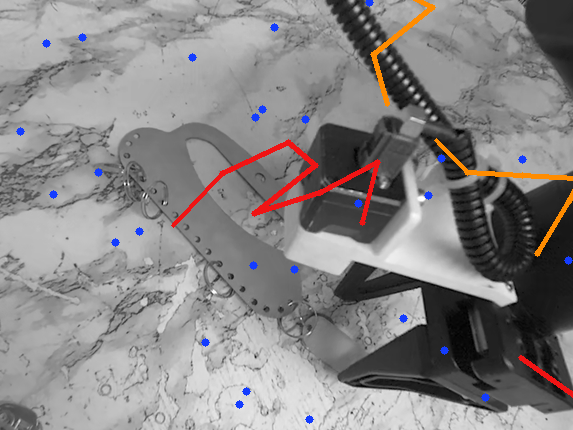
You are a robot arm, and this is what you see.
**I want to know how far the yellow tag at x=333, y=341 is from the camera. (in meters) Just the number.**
0.265

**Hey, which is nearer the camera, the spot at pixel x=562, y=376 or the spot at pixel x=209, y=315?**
spot at pixel x=562, y=376

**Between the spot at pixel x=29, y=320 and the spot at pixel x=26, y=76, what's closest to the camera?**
spot at pixel x=29, y=320

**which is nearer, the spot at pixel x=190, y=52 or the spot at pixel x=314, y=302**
spot at pixel x=314, y=302

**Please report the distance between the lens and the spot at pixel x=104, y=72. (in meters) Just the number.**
0.300

